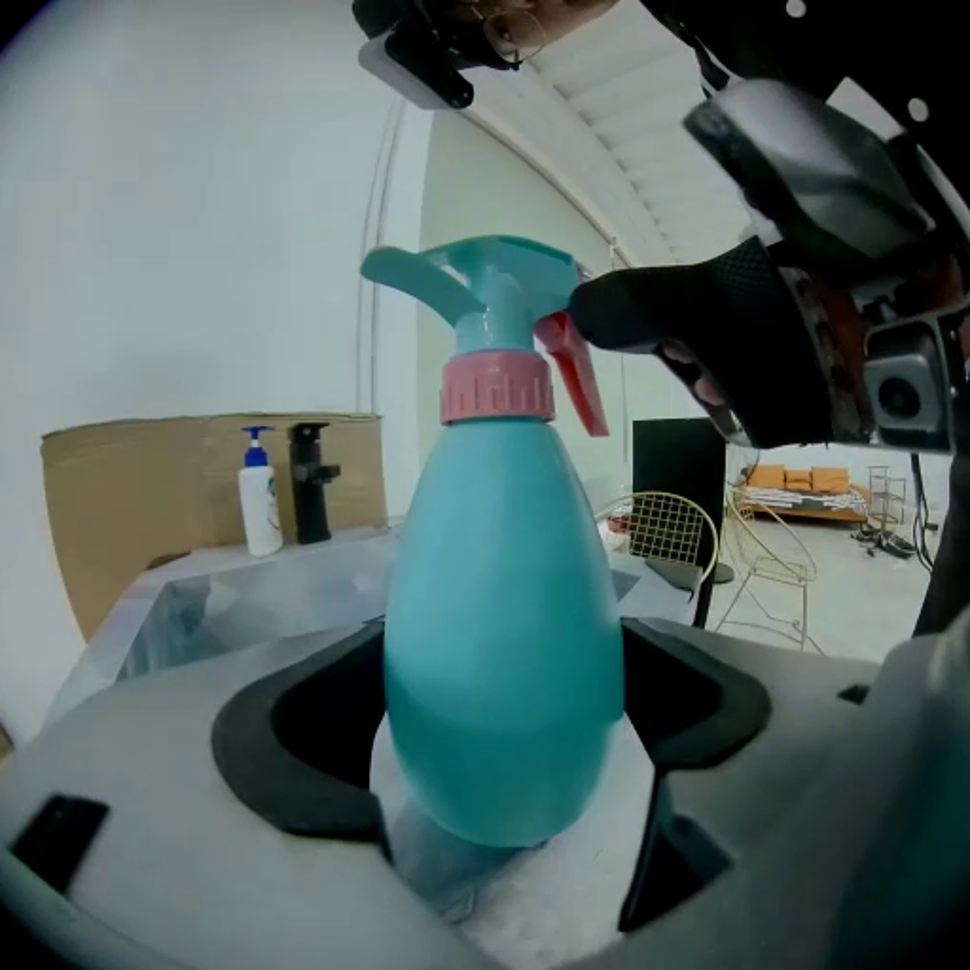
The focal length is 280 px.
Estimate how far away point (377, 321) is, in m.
0.547
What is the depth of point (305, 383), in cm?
47.4
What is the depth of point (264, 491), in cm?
32.7
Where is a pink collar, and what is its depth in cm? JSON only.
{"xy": [495, 389], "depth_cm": 6.5}
